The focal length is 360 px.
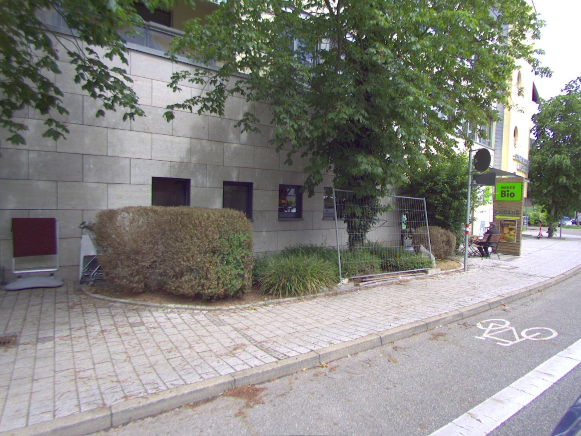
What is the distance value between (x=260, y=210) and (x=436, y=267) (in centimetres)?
477

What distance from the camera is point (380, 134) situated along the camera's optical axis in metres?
7.76

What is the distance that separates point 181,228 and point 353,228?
14.1ft

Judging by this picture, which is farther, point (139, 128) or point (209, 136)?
point (209, 136)

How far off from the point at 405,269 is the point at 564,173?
21.5 metres

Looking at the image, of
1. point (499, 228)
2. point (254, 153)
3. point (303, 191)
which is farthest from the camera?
point (499, 228)

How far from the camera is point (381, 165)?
695 centimetres

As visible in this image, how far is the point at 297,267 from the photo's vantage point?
6.86 m

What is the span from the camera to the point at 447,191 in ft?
36.6

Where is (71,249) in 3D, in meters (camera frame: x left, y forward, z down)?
(4.04, 6.84, 0.55)

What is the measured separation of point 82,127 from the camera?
6800mm

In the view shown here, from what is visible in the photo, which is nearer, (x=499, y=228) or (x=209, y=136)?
(x=209, y=136)

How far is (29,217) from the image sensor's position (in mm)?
6355

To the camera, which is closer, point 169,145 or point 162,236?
point 162,236

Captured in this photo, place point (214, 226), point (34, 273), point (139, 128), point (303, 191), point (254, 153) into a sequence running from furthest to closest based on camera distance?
point (303, 191), point (254, 153), point (139, 128), point (34, 273), point (214, 226)

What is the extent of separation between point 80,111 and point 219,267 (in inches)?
158

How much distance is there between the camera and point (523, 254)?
1349 cm

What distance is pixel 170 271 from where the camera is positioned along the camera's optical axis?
5707 mm

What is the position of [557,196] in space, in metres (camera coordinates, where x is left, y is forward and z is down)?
(-18.65, 24.49, -1.42)

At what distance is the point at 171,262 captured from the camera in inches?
223

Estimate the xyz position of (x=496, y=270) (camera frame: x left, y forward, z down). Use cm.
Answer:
(-565, 969, 138)

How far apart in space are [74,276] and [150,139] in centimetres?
287

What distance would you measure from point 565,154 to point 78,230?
26.8 m
